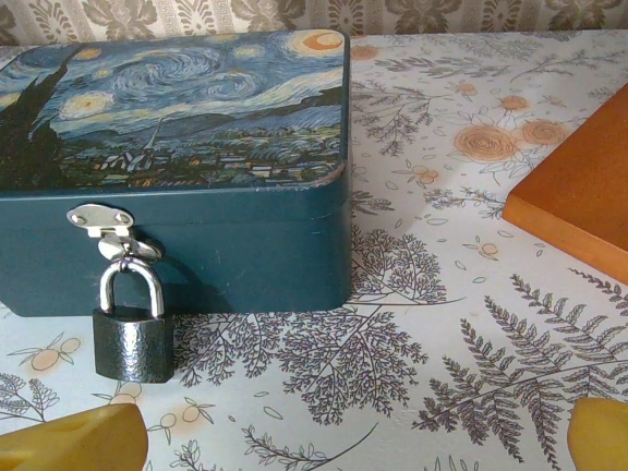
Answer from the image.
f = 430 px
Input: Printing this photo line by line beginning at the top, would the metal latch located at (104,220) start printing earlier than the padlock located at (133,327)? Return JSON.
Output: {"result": "yes"}
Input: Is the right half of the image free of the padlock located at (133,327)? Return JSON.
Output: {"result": "yes"}
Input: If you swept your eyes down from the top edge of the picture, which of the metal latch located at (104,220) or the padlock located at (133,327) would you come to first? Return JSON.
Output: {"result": "the metal latch"}
